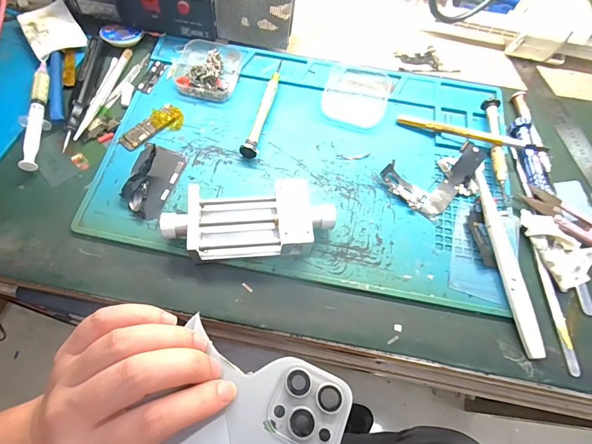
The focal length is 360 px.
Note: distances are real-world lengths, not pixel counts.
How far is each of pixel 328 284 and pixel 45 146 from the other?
0.294 metres

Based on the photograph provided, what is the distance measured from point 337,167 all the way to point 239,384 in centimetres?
21.3

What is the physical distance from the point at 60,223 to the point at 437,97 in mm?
385

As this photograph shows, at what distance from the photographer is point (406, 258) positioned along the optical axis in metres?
0.310

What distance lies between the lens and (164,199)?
0.311 meters

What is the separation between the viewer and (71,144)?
0.321 metres

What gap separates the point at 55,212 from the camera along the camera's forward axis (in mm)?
297

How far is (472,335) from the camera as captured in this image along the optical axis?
0.289 meters

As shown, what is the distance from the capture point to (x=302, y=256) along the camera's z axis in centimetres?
30.1

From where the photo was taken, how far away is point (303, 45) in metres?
0.414

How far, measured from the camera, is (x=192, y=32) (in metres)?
0.380

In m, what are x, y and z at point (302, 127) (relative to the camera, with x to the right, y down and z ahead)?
(0.006, -0.095, 0.360)

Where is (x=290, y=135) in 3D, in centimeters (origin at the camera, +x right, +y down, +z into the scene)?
(-0.6, -8.6, 35.5)

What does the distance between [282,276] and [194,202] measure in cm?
9.3

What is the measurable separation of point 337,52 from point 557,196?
271 mm

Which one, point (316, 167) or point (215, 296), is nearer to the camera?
point (215, 296)

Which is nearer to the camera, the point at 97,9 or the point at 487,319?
the point at 487,319

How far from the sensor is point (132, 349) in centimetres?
18.0

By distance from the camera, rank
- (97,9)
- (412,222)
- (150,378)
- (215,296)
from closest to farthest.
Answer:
1. (150,378)
2. (215,296)
3. (412,222)
4. (97,9)

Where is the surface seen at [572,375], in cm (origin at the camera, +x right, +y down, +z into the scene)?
(20.5, 11.4, 28.2)

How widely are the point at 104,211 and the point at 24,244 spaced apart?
69 mm

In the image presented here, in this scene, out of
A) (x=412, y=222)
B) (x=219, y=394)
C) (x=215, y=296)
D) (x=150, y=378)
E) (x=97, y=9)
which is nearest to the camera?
(x=150, y=378)

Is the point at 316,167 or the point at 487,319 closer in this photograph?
the point at 487,319
